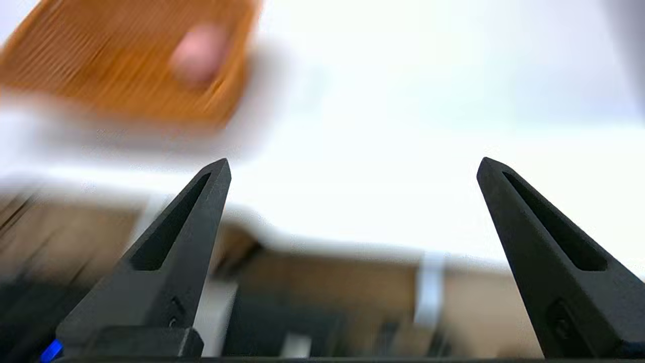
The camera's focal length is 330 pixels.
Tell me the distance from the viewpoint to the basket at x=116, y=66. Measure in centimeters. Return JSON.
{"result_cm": 47.8}
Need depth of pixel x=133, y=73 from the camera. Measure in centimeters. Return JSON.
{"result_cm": 47.3}
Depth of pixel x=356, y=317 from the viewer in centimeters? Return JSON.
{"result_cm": 30.3}
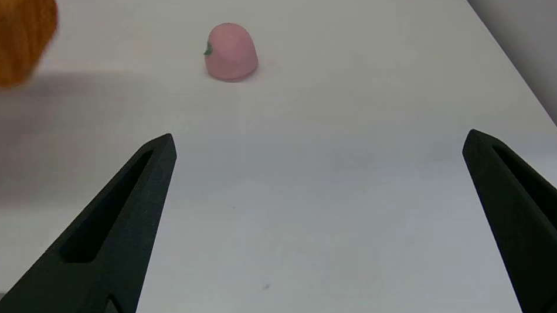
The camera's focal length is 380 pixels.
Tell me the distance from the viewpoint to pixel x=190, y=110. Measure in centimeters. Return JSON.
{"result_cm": 41.7}
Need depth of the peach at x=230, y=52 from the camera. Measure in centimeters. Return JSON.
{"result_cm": 43.8}
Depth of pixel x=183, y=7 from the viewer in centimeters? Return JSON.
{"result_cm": 60.6}
